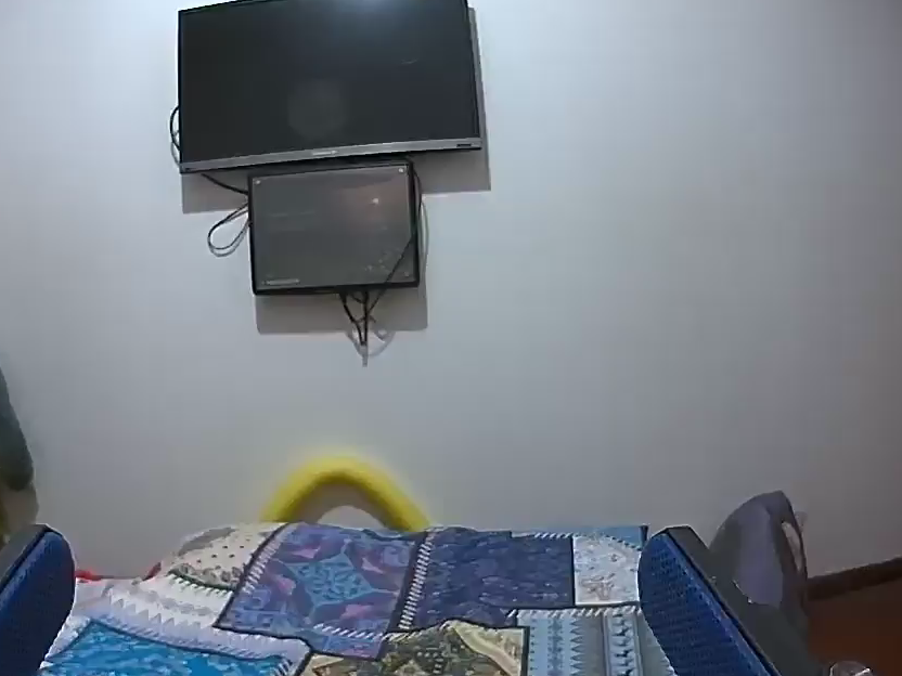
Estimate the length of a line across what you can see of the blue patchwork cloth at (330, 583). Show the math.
Real size ≈ 19.3 cm
Edges: (251, 565), (399, 600)
Size in the image = √((399 − 251)² + (600 − 565)²) = 152 px
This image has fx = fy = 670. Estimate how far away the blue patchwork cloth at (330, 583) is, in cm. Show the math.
Distance from the camera = focal length × real size / size in the image = 670 × 19.3 / 152 = 85.1 cm
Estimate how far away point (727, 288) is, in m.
1.49
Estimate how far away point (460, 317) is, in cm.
157.9
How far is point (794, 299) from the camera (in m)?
1.47
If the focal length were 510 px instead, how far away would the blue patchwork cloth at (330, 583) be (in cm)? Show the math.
Distance from the camera = focal length × real size / size in the image = 510 × 19.3 / 152 = 64.8 cm
